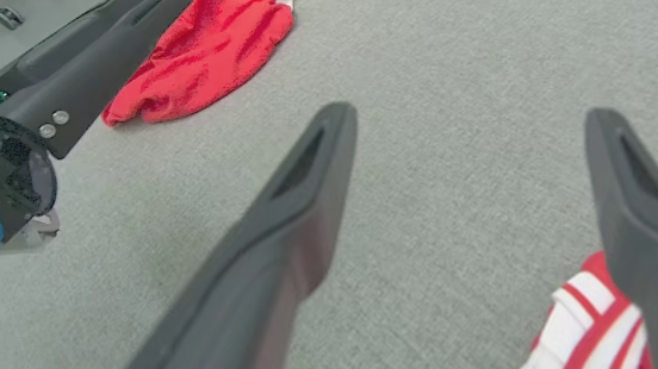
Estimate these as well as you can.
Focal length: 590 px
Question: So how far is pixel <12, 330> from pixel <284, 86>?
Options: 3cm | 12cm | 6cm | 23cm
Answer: 23cm

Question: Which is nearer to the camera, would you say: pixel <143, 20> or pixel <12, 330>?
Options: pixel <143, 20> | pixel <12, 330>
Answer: pixel <143, 20>

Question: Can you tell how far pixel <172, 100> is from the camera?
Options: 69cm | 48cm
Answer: 48cm

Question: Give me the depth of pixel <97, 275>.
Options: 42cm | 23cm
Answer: 42cm

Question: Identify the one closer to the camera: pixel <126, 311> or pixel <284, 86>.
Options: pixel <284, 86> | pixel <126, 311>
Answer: pixel <126, 311>

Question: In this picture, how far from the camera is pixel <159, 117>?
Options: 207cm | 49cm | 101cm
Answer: 49cm

